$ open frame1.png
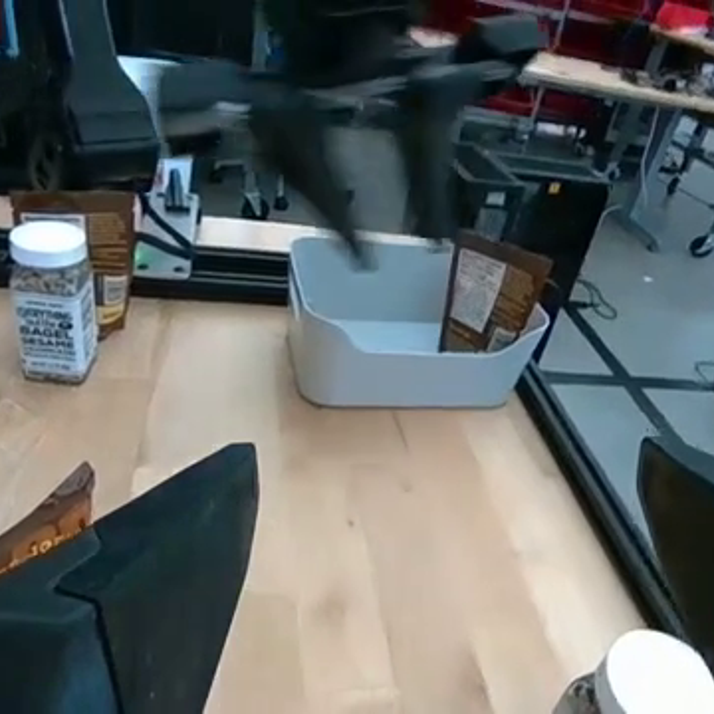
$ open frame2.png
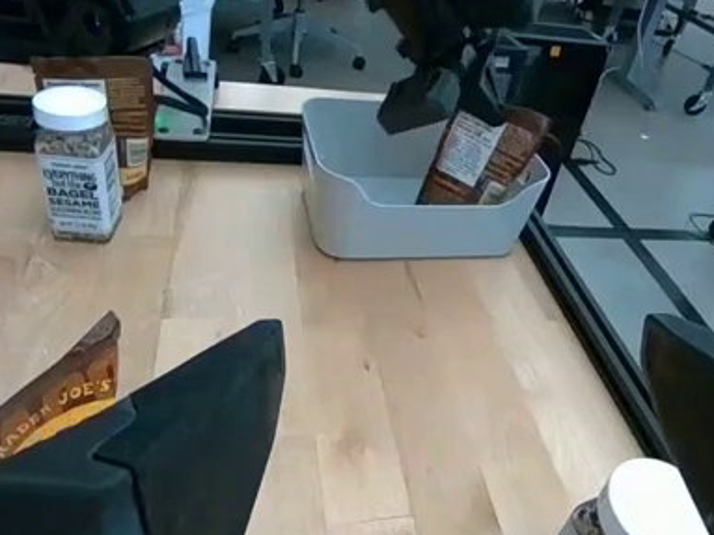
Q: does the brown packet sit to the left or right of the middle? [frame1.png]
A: right
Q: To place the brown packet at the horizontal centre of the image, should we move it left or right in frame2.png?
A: right
